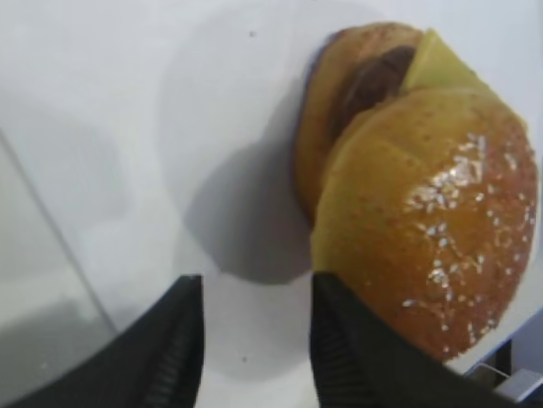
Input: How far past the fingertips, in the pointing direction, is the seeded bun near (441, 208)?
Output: 1.5 centimeters
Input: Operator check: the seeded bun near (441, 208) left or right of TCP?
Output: Right
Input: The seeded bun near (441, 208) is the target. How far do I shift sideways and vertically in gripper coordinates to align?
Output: Right: 4.8 centimeters, up: 2.6 centimeters
